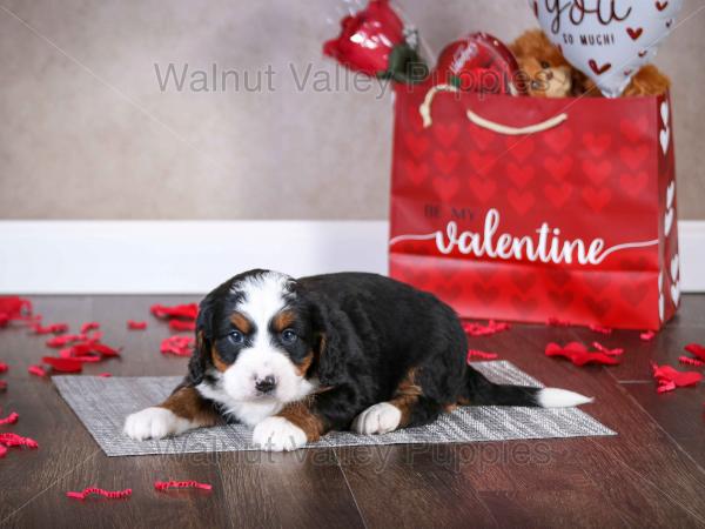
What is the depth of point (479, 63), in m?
3.307
